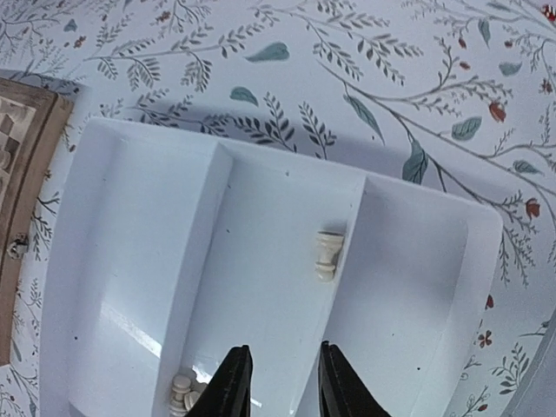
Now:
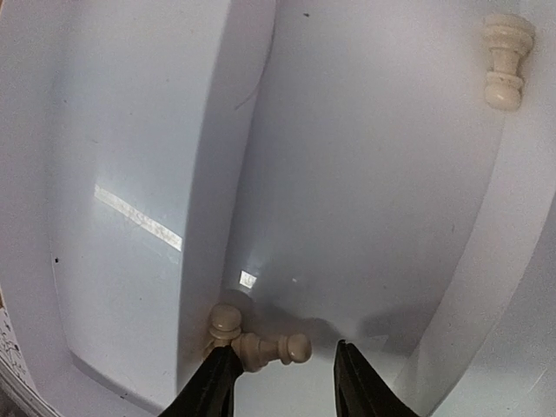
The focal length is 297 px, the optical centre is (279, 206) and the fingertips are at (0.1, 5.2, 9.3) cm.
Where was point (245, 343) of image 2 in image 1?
[190, 397]
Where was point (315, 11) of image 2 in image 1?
[232, 229]
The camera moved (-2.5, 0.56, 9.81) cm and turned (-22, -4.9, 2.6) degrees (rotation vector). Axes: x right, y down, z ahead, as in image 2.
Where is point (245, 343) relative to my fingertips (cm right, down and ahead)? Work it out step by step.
Match in image 1: (190, 397)
Lens distortion: too large to triangulate
Estimated depth ≈ 10.0 cm
Right of the camera ≈ -1.2 cm
Down from the camera ≈ 5.0 cm
Offset = (right, down, depth) - fingertips = (-1.2, 5.0, 10.0) - (0.1, 5.2, 9.3) = (-1.3, -0.2, 0.7) cm
Between the fingers? maybe
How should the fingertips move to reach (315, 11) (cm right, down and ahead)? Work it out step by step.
Match in image 1: (232, 229)
Lens distortion: too large to triangulate
Estimated depth ≈ 7.5 cm
Right of the camera ≈ 1.1 cm
Down from the camera ≈ -5.8 cm
Offset = (right, down, depth) - fingertips = (1.1, -5.8, 7.5) - (0.1, 5.2, 9.3) = (1.0, -11.0, -1.8) cm
Between the fingers? no
